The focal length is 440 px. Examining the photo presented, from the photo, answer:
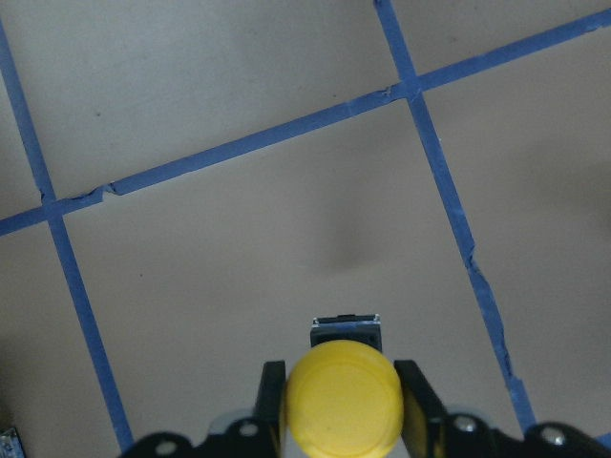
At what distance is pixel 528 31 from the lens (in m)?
0.266

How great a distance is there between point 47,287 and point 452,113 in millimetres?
279

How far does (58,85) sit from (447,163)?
0.253 meters

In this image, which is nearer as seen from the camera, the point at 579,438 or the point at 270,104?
the point at 579,438

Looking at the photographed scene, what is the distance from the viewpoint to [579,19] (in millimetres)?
264

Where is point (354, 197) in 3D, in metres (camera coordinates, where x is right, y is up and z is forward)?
(0.027, 0.017, 0.271)

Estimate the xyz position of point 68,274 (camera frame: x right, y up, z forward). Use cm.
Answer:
(-15.6, -3.1, 28.3)

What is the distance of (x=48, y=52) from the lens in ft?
0.940

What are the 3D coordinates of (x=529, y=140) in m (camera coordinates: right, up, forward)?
(0.131, 0.051, 0.264)

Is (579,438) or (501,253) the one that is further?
(501,253)

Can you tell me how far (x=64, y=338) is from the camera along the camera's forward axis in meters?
0.283

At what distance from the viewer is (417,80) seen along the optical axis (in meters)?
0.270

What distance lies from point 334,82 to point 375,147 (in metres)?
0.048

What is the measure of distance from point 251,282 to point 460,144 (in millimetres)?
153

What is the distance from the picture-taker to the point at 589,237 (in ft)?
0.855

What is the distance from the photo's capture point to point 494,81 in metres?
0.266

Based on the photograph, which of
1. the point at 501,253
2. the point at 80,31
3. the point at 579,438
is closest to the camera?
the point at 579,438

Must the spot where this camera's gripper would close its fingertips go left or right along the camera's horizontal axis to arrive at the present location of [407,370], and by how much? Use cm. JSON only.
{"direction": "right", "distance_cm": 2.1}

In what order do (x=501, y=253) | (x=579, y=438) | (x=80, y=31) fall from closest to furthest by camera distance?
(x=579, y=438) → (x=501, y=253) → (x=80, y=31)

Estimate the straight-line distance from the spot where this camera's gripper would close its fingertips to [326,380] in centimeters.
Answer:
2.0

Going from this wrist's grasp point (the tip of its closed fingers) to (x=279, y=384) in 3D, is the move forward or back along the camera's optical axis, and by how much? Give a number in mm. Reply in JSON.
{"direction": "back", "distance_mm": 20}

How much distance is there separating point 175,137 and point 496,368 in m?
0.243

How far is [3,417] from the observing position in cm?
28.5

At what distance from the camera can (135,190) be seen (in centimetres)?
28.1

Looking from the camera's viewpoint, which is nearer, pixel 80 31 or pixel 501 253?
pixel 501 253

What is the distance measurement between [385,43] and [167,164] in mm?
155

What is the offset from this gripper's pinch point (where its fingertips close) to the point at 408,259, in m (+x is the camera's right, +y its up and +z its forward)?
(0.048, 0.040, 0.109)
